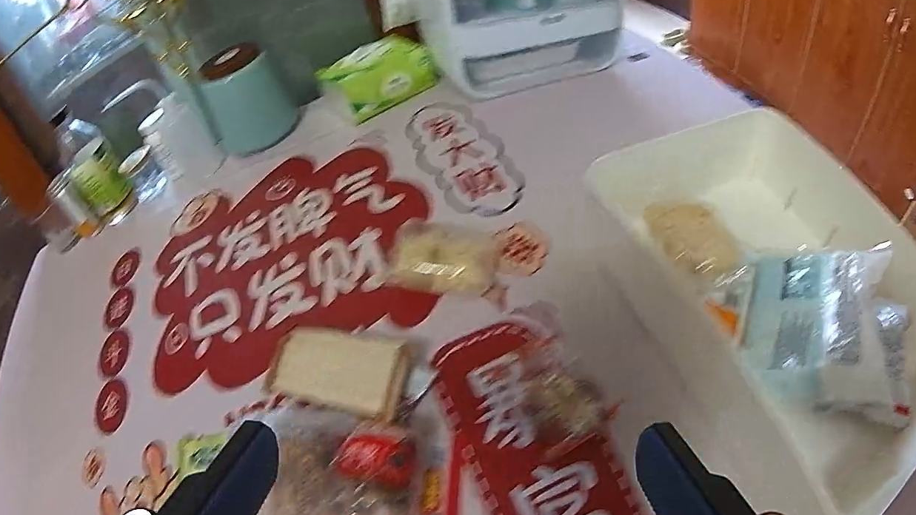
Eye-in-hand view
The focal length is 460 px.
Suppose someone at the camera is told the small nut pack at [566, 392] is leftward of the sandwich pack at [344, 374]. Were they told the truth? no
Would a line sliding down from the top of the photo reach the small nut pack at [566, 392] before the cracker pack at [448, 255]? no
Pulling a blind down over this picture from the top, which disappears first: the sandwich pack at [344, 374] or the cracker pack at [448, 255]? the cracker pack
